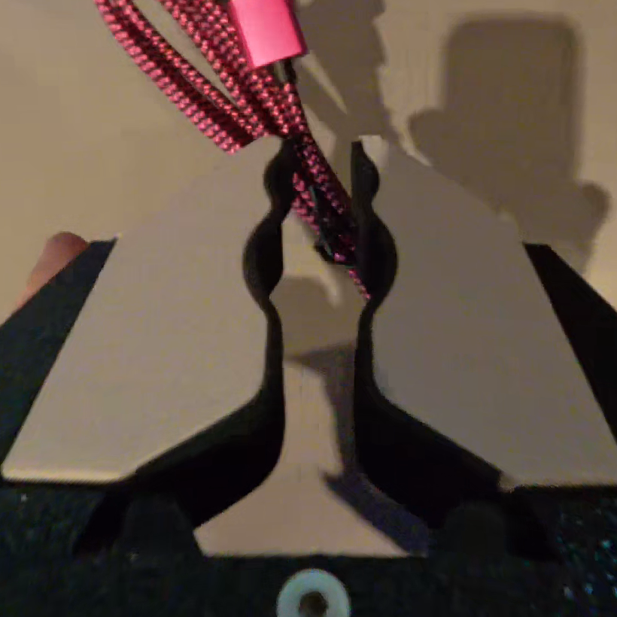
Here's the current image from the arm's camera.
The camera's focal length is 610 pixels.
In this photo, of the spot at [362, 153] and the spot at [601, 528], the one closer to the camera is the spot at [601, 528].
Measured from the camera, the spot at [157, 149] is twenty-eight centimetres away.
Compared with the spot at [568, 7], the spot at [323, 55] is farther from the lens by three centimetres.
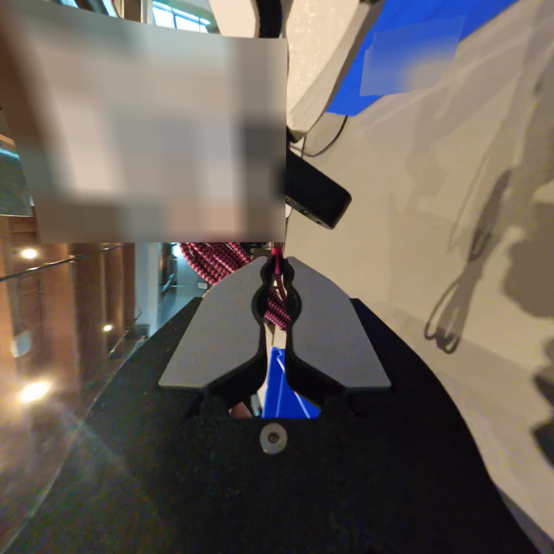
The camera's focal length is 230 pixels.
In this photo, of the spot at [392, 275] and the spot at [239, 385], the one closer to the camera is the spot at [239, 385].
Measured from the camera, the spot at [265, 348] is seven centimetres away.
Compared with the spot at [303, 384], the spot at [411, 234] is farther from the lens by eighteen centimetres.
